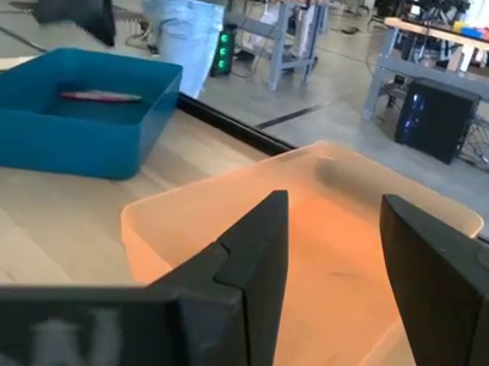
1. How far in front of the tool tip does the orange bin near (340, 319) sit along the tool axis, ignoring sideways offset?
14.2 cm
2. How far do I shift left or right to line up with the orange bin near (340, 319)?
2.5 cm to the right
